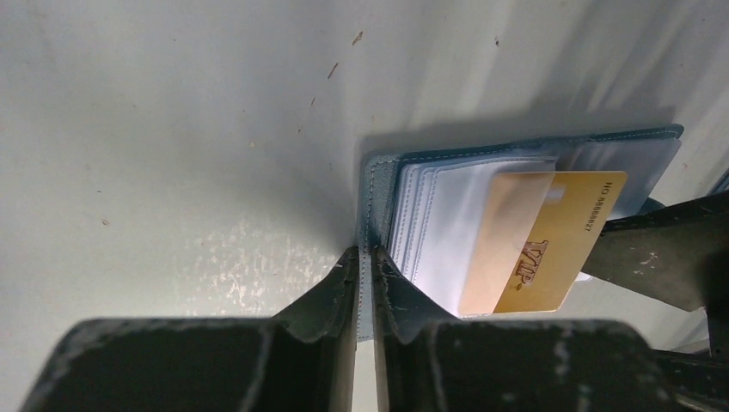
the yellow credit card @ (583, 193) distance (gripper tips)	3.6 in
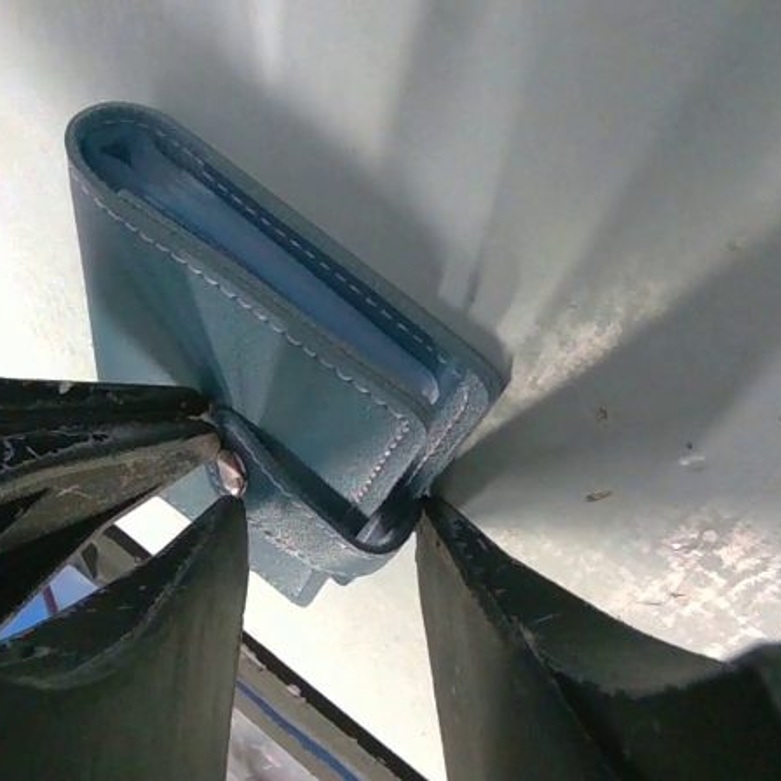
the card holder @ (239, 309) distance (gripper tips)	2.0 in
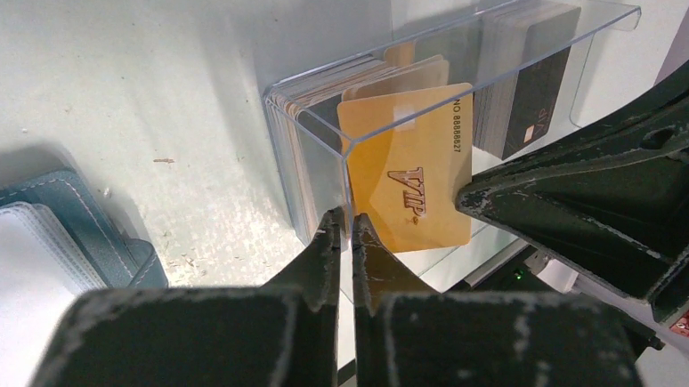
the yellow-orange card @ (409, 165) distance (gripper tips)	1.5 in
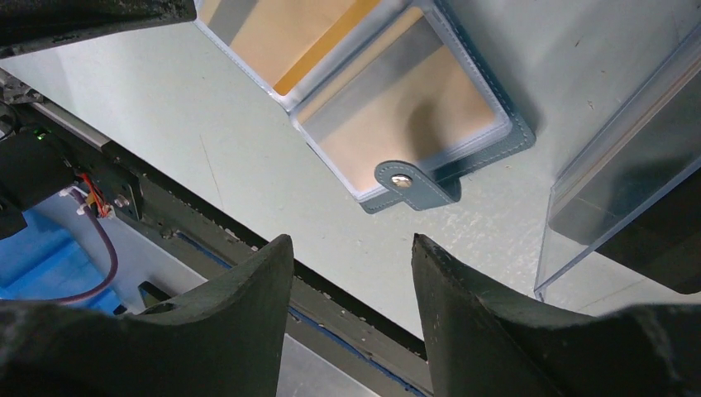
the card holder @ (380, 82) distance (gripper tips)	2.7 in
